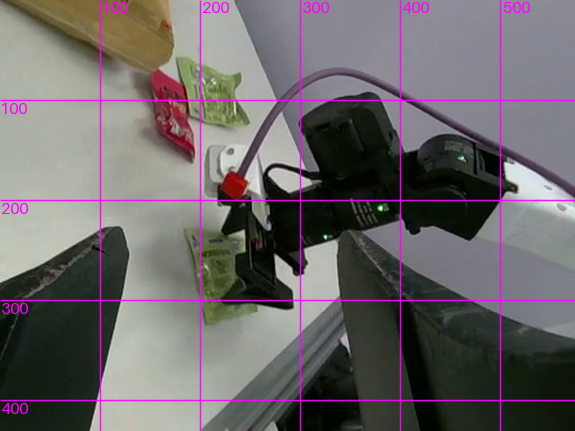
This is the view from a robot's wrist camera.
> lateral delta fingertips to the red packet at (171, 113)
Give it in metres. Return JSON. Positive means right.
{"right_m": -0.082}
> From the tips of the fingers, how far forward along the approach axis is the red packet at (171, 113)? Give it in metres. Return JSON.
{"answer_m": 0.336}
